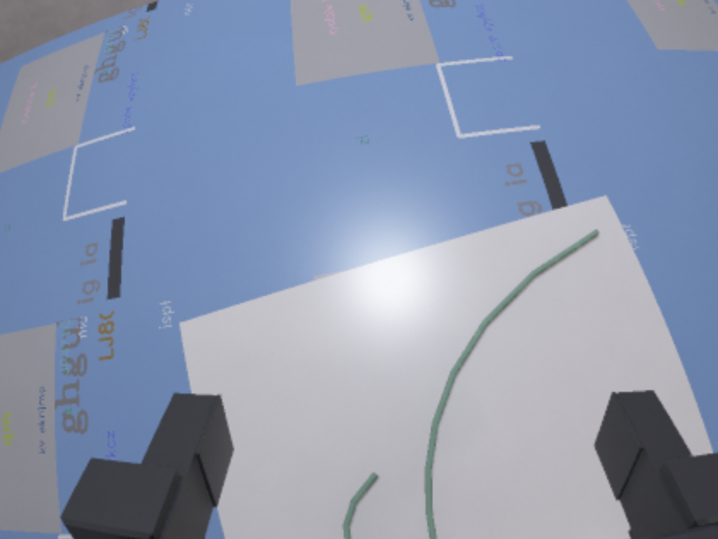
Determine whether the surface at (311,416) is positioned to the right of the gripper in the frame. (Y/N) N.
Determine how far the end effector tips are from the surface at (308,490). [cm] About 11 centimetres.
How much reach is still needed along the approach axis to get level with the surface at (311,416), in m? About 0.08 metres.
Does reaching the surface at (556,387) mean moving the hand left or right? Right.
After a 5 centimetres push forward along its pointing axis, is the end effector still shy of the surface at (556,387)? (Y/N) Y.
